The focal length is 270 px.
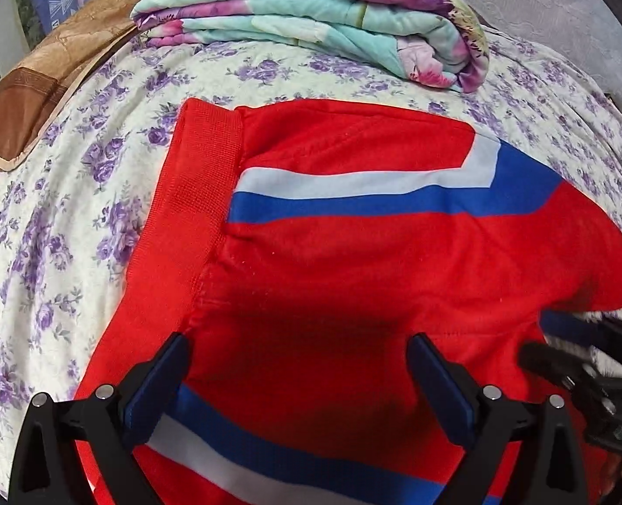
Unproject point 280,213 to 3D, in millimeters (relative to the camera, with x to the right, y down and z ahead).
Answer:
(-15, -20, 134)

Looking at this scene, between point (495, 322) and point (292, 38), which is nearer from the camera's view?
point (495, 322)

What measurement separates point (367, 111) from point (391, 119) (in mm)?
19

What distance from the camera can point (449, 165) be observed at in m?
0.165

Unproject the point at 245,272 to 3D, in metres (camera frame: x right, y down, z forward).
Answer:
(-0.029, 0.009, 0.118)

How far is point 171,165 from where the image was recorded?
0.125m

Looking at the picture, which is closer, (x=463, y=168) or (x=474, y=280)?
(x=474, y=280)

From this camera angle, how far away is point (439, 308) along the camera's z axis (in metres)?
0.119

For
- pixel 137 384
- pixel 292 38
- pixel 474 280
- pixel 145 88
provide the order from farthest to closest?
pixel 292 38 > pixel 145 88 > pixel 474 280 > pixel 137 384

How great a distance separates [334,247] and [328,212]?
2.1cm

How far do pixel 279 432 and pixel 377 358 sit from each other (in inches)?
2.07

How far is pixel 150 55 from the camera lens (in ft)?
0.698

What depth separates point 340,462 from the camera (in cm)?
8.8

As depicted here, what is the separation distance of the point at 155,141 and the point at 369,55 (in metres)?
0.214

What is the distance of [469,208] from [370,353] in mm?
113

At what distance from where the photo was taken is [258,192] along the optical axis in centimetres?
13.5

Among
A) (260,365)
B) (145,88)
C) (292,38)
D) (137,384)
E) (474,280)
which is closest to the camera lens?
(137,384)

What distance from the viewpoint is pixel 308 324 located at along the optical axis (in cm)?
11.2

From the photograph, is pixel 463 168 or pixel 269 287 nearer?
pixel 269 287

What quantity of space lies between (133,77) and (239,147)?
0.621ft

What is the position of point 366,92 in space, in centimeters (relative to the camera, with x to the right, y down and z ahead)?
(4.9, -13.8, 19.9)

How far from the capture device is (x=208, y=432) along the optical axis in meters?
0.086

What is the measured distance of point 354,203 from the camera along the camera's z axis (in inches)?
5.67
